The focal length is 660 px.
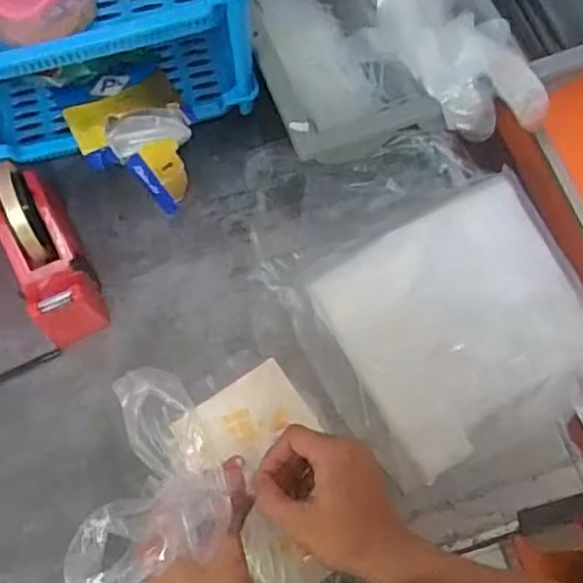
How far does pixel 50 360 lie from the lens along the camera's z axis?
655 mm

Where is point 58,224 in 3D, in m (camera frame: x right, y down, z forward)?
(-0.225, -0.065, 0.633)

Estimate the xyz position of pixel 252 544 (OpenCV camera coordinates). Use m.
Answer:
(-0.031, 0.206, 0.541)

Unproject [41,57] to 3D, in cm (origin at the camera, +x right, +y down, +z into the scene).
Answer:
(-22.6, -21.2, 59.1)

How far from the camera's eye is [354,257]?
0.66 meters

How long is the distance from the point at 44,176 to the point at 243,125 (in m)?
0.22

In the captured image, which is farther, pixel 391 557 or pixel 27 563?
pixel 27 563

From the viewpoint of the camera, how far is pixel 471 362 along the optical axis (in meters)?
0.62

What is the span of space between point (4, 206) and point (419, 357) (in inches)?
16.07

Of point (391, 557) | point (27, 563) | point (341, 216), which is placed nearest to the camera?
point (391, 557)

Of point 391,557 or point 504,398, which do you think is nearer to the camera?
point 391,557

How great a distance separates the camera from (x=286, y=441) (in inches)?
19.24

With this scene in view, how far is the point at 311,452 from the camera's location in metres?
0.47

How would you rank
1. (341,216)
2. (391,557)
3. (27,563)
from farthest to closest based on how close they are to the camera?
1. (341,216)
2. (27,563)
3. (391,557)

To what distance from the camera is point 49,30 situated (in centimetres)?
59.1

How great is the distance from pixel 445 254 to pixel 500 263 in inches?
2.17

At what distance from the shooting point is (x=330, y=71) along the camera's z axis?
725 millimetres

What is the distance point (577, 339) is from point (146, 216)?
18.02 inches

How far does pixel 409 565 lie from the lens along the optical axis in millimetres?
437

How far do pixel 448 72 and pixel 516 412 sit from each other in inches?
12.78

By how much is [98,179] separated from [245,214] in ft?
0.55

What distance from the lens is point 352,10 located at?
71.9 cm

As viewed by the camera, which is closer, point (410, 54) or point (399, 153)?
point (410, 54)
